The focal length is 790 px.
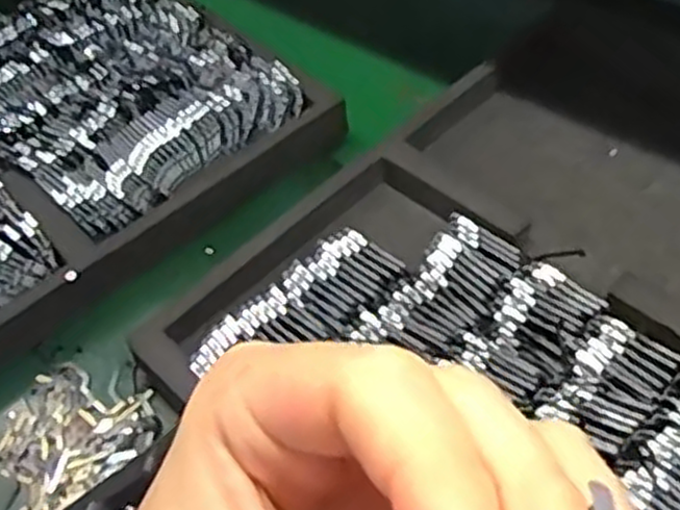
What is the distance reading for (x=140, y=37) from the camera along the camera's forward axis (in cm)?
61.8

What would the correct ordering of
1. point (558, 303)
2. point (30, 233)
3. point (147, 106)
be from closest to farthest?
point (558, 303) → point (30, 233) → point (147, 106)

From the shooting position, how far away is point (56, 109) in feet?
1.86

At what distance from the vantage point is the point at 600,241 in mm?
506

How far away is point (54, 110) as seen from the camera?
56.7 cm

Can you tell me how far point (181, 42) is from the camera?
0.61m

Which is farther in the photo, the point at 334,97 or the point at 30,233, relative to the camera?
the point at 334,97

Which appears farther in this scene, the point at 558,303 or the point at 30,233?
the point at 30,233

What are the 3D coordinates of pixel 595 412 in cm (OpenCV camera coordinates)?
(12.4, 7.6, 39.5)

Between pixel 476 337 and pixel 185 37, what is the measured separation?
0.35 metres

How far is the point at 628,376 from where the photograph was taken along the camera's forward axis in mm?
407

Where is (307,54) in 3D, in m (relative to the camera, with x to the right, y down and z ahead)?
(-0.032, -0.194, 0.750)

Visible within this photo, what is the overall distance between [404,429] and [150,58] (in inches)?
21.43

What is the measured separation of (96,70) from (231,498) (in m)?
0.52

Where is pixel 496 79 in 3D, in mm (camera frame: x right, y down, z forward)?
(118, -133, 595)

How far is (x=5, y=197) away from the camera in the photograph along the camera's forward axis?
51.7 cm

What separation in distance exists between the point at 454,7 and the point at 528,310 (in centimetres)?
74.0

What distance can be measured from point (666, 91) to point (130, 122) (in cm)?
39.1

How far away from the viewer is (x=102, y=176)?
1.713 ft

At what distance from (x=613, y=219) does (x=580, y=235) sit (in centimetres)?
2.6

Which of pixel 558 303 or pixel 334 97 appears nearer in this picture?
pixel 558 303

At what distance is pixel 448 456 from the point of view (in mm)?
104

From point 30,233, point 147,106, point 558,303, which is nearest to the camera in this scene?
point 558,303
